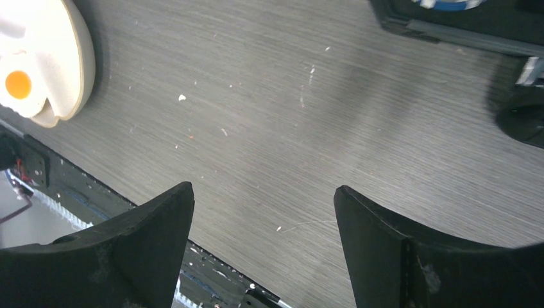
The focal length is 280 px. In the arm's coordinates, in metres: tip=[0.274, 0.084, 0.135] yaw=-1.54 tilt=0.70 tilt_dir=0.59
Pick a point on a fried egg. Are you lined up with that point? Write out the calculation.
Fried egg: pixel (23, 96)
Spot straight below the gripper: (322, 140)
Gap right in the picture ≈ -0.421 m
Gap up in the picture ≈ 0.032 m
Picture right, in the arm's axes = (cos(yaw), sin(yaw)) = (cos(-1.54), sin(-1.54)) = (0.031, -1.000)
Picture up, in the arm's axes = (-sin(yaw), cos(yaw)) = (1.000, 0.031)
Move = gap right × picture right + gap up × picture up = -0.421 × (0.031, -1.000) + 0.032 × (1.000, 0.031) = (0.019, 0.422) m
Target = tip + move = (0.274, 0.084) + (0.019, 0.422) = (0.293, 0.506) m
Distance to move = √(0.019² + 0.422²) = 0.422 m
Lined up (within 0.02 m)? 0.422 ≥ 0.02, so no
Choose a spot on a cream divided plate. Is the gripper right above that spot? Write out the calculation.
Cream divided plate: pixel (48, 67)
Spot straight below the gripper: (322, 140)
Gap right in the picture ≈ -0.360 m
Gap up in the picture ≈ 0.071 m
Picture right, in the arm's axes = (cos(yaw), sin(yaw)) = (cos(-1.54), sin(-1.54)) = (0.031, -1.000)
Picture up, in the arm's axes = (-sin(yaw), cos(yaw)) = (1.000, 0.031)
Move = gap right × picture right + gap up × picture up = -0.360 × (0.031, -1.000) + 0.071 × (1.000, 0.031) = (0.060, 0.362) m
Target = tip + move = (0.274, 0.084) + (0.060, 0.362) = (0.334, 0.446) m
Distance to move = √(0.060² + 0.362²) = 0.367 m
Lined up (within 0.02 m)? 0.367 ≥ 0.02, so no
